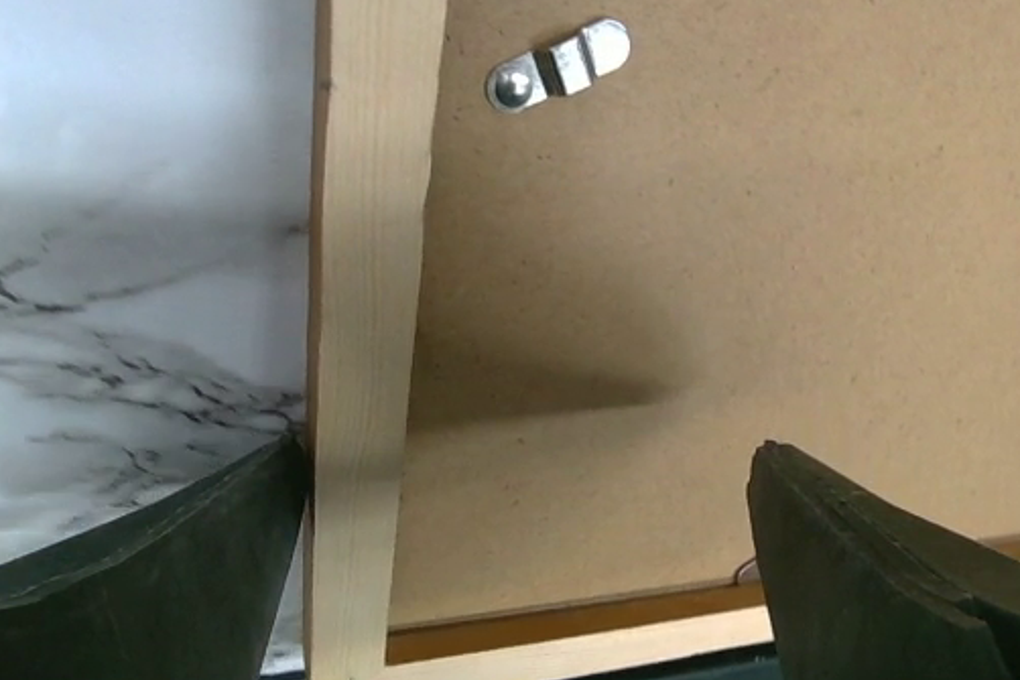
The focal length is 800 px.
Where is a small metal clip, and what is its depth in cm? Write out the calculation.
Pixel: (567, 68)
Endpoints: (488, 100), (629, 37)
Size in pixels = √((629 - 488)² + (100 - 37)²) = 154 px
True size ≈ 2.5 cm
Distance from the camera = focal length × true size / size in pixels = 800 × 2.5 / 154 = 13.0 cm
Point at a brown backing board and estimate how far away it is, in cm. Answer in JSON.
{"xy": [874, 216], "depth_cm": 16.5}
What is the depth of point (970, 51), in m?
0.153
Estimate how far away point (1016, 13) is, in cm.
15.2
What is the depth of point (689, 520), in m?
0.193
